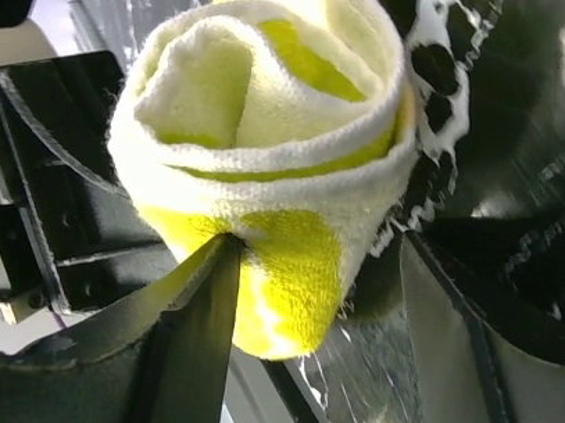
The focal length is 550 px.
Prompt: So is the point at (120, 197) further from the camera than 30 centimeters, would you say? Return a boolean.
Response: False

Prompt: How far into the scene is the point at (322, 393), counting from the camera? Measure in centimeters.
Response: Around 24.8 centimeters

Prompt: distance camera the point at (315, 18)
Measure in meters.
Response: Around 0.133 meters

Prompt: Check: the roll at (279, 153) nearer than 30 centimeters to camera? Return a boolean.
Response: True

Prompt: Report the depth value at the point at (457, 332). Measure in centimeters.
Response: Around 9.2 centimeters

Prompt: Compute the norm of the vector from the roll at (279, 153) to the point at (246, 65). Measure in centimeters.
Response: Around 2.6 centimeters

